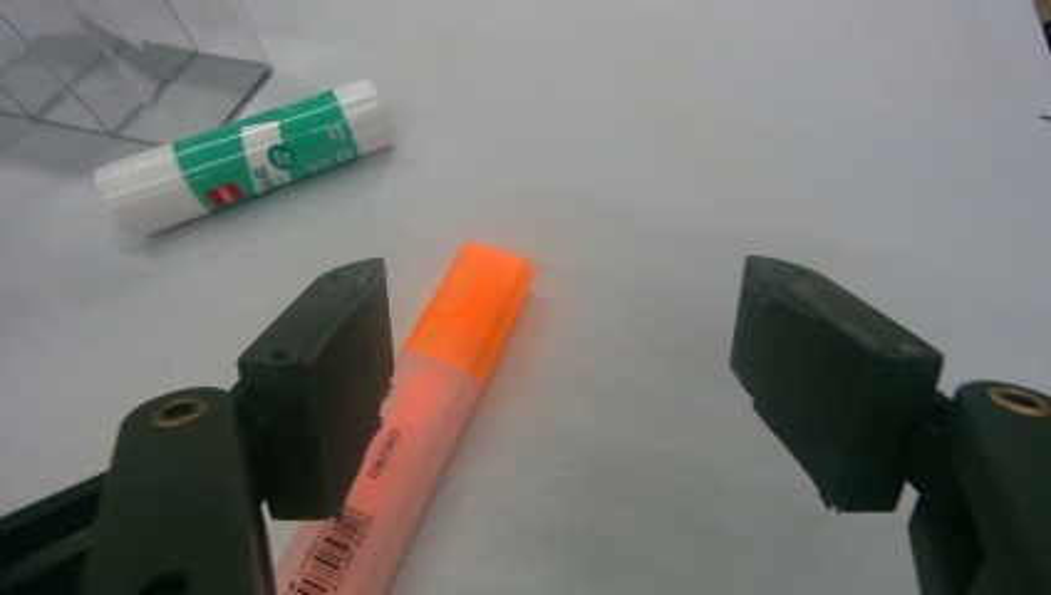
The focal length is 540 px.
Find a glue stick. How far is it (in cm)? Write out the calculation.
Position in the image: (194, 177)
Edges: (108, 205), (385, 113)
Size in the image = sqrt((385 - 108)^2 + (205 - 113)^2) = 292 px
Physical size: about 9.5 cm
Depth = focal length * physical size / size in the image = 540 * 9.5 / 292 = 17.6 cm
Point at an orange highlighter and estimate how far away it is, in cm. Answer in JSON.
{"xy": [345, 551], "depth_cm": 12.1}
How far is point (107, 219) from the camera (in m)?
0.198
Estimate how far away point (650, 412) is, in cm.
15.0
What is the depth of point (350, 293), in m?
0.085
